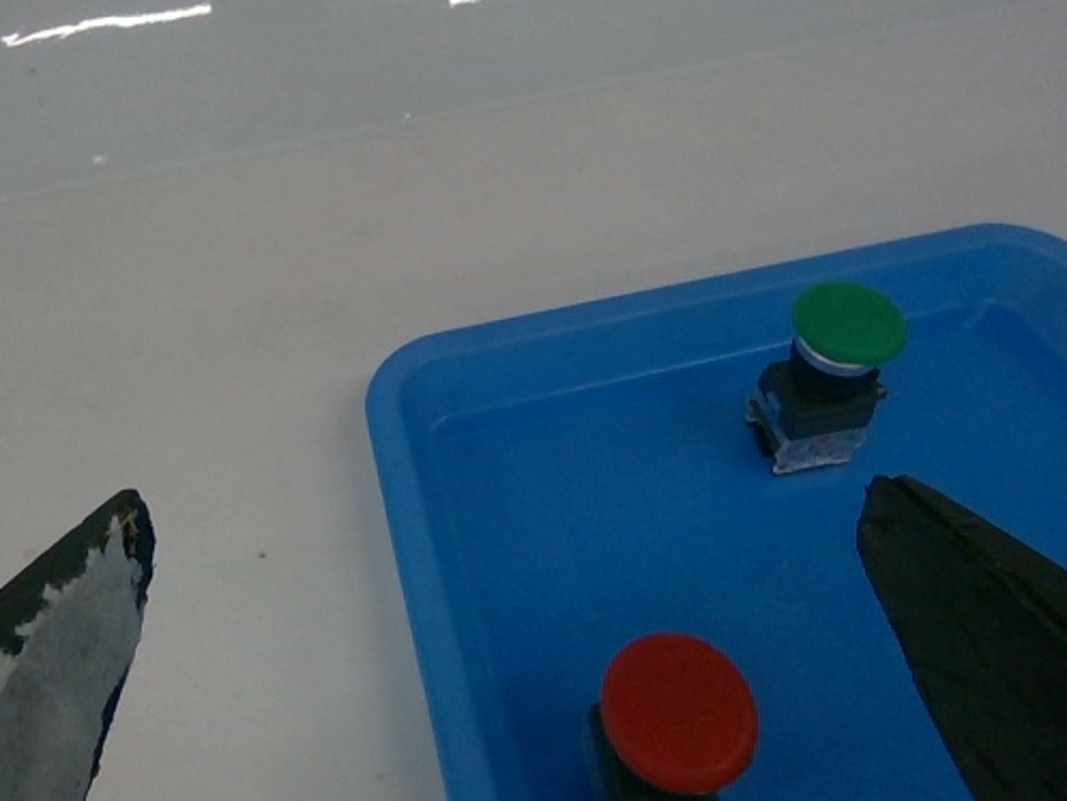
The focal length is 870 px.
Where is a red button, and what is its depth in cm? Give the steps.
Location: (677, 711)
Edges: (628, 765), (732, 662)
Size in the image = √((732 - 628)² + (765 - 662)²) = 146 px
Actual size ≈ 3.7 cm
Distance = focal length × actual size / size in the image = 870 × 3.7 / 146 = 22.0 cm
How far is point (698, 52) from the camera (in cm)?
57.1
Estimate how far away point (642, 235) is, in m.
0.453
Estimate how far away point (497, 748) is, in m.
0.270
